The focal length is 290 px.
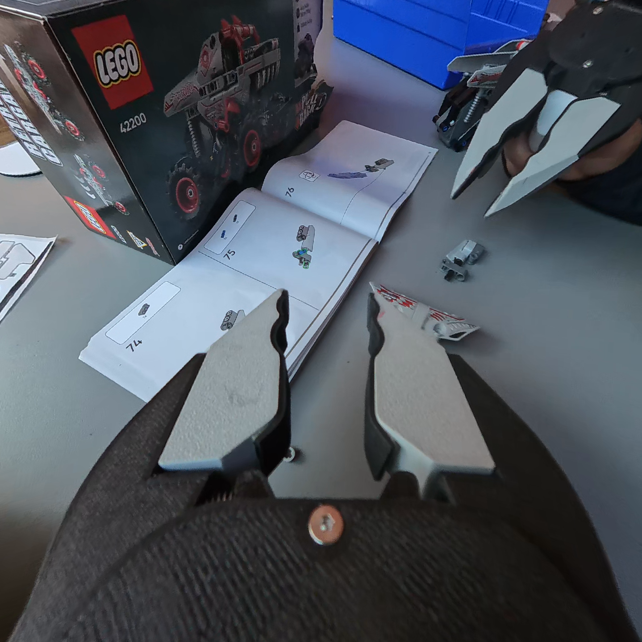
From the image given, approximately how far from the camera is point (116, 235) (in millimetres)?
235

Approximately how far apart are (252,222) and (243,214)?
0.038 feet

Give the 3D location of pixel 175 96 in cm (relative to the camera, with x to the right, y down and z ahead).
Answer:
(-8.7, -13.4, 17.6)

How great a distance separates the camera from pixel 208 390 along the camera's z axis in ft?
0.267

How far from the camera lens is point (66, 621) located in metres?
0.044

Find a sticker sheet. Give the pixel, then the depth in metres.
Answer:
(8, 270), 0.224 metres

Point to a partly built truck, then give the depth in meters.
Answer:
(471, 97), 0.315 meters

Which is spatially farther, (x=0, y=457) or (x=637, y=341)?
(x=637, y=341)

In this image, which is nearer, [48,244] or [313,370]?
[313,370]

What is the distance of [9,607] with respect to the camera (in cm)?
13.0

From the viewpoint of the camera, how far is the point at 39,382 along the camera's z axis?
182 millimetres

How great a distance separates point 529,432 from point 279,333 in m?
0.078

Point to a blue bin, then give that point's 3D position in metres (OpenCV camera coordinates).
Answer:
(433, 22), at (0.156, -0.416, 0.400)

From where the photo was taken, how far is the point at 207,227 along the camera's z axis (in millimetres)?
249

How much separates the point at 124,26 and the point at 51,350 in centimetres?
18.5

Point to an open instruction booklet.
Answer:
[263,266]

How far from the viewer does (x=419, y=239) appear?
0.267 meters

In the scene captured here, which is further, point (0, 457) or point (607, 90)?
point (607, 90)

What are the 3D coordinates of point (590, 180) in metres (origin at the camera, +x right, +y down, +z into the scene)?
(0.265, -0.139, 0.279)

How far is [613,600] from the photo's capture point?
0.143 feet

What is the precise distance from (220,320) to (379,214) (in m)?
0.163

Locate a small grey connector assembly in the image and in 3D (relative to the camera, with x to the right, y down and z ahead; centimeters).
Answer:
[459,259], at (12.0, -5.3, 24.8)
